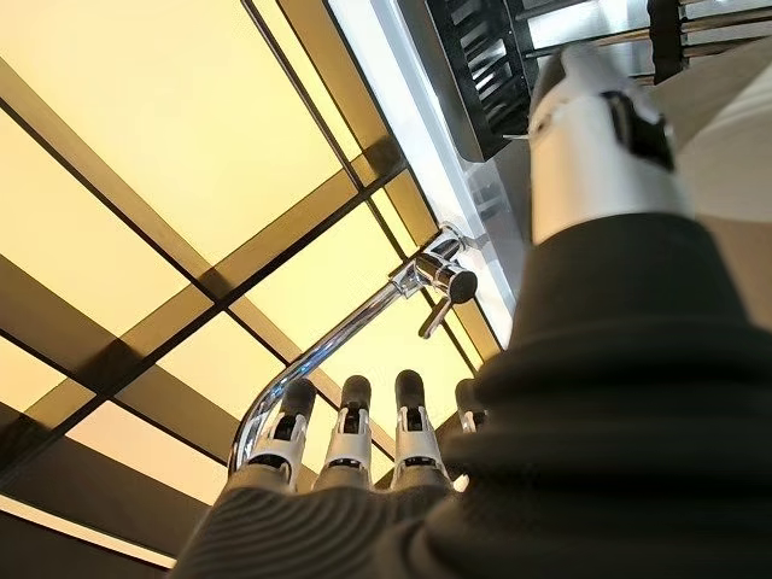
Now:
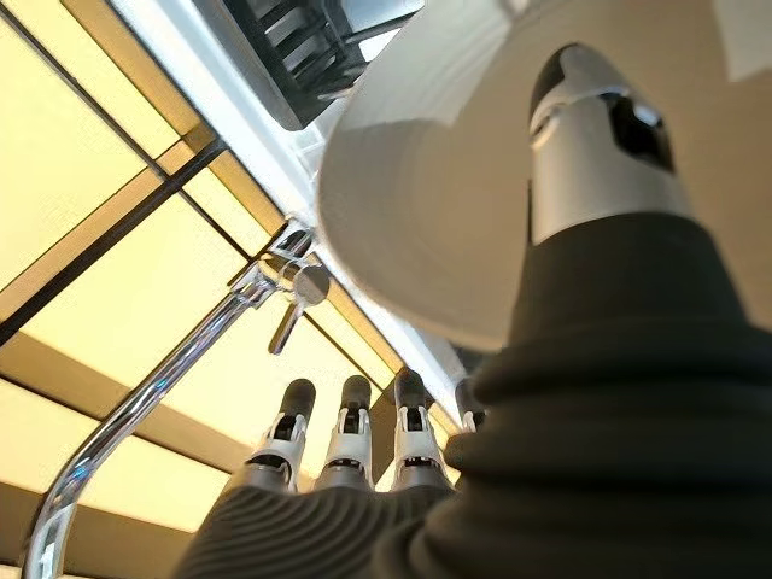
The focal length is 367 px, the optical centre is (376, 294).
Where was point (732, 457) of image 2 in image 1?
on the gripper
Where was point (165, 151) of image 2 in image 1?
[362, 165]
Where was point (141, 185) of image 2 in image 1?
[340, 190]
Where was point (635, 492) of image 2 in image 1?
on the gripper
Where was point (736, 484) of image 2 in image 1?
on the gripper
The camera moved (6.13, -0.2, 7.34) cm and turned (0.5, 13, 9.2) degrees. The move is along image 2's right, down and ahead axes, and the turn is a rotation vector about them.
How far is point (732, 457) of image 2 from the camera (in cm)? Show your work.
In image 1: it moves with the camera, so can't triangulate
Depth by eye ≈ 3.9 cm
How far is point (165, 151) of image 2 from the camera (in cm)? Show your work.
In image 1: (362, 165)
Lens distortion: small
Corrected for the turn = (362, 165) rotated by (-0.5, -13, -9.2) degrees = (255, 174)
Disparity in x = 255 - 165 = 90 px
Pixels from centre = 255 - 376 = -121 px
Depth = (focal length × move right - pixels from centre × move ahead) / disparity = (367 × 6.13 - (-121) × 7.34) / 90 = (2249.71 - (-888.14)) / 90 = 3137.85 / 90 = 34.9 cm
